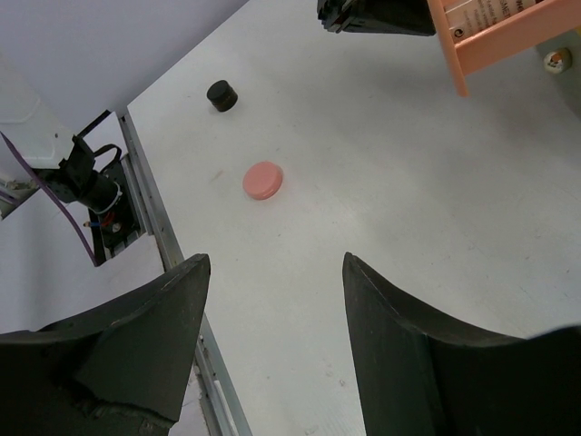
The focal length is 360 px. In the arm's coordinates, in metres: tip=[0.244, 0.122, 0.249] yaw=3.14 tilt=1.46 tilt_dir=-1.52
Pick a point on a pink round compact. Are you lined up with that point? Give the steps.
Pink round compact: at (263, 179)
Going straight down, the gripper lands at: (386, 364)
Gap right in the picture ≈ -0.131 m
Gap up in the picture ≈ 0.247 m
Picture right, in the arm's axes = (cos(yaw), sin(yaw)) = (cos(3.14), sin(3.14)) = (-1.000, 0.002)
Picture up, in the arm's axes = (-sin(yaw), cos(yaw)) = (-0.002, -1.000)
Move = gap right * picture right + gap up * picture up = -0.131 * (-1.000, 0.002) + 0.247 * (-0.002, -1.000) = (0.131, -0.247) m
Goal = tip + move = (0.244, 0.122) + (0.131, -0.247) = (0.375, -0.125) m
Length of the move = sqrt(0.131^2 + (-0.247)^2) = 0.280 m
Lined up (within 0.02 m)? 0.280 >= 0.02, so no
